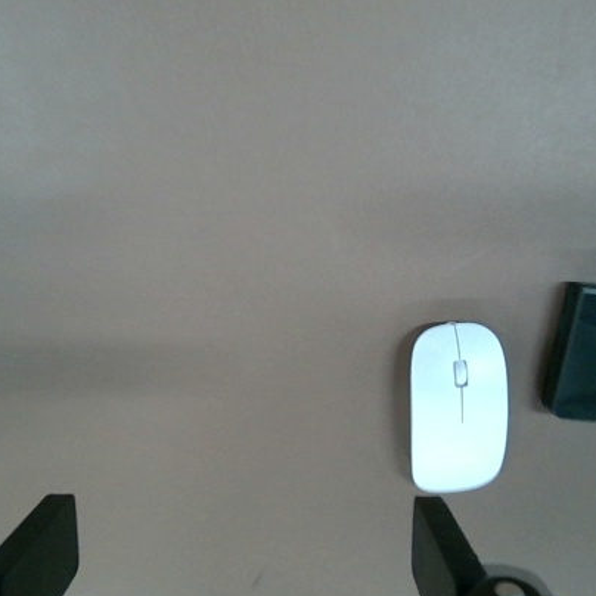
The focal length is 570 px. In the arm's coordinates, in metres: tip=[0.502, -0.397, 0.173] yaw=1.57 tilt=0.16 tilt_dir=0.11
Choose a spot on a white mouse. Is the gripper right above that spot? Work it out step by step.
White mouse: at (458, 360)
Going straight down, the gripper lands at: (257, 342)
Offset right in the image ≈ 0.114 m
Offset up in the image ≈ -0.008 m
Image right, in the arm's axes = (cos(yaw), sin(yaw)) = (cos(1.57), sin(1.57)) = (0.001, 1.000)
Image up, in the arm's axes = (-sin(yaw), cos(yaw)) = (-1.000, 0.001)
Move = offset right · image right + offset up · image up = 0.114 · (0.001, 1.000) + (-0.008) · (-1.000, 0.001) = (0.008, 0.114) m
New position = tip + move = (0.502, -0.397) + (0.008, 0.114) = (0.510, -0.283) m
Length of the move = √(0.008² + 0.114²) = 0.114 m
Lined up (within 0.02 m)? 0.114 ≥ 0.02, so no
